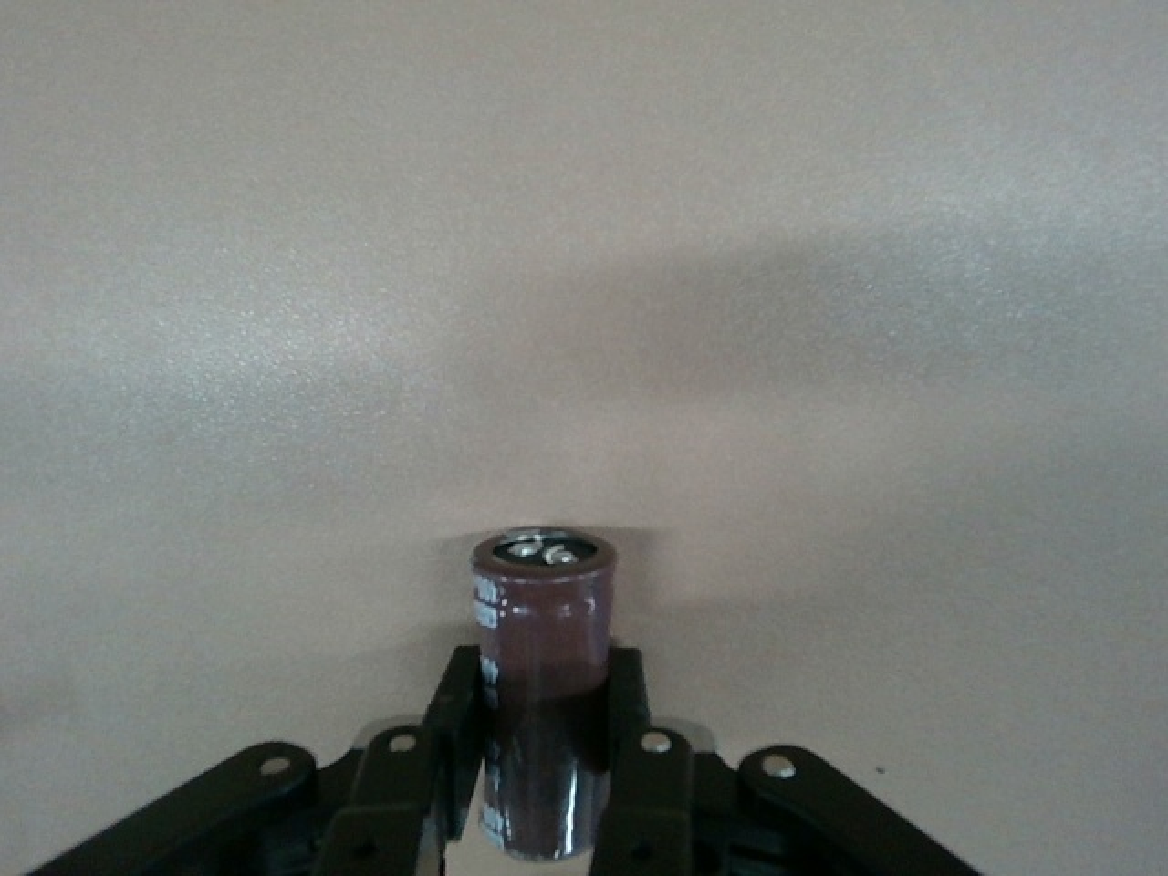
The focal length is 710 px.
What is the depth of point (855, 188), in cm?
14.6
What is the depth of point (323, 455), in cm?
15.7
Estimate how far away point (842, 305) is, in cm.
15.0
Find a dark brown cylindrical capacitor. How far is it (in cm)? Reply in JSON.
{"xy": [542, 657], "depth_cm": 13.2}
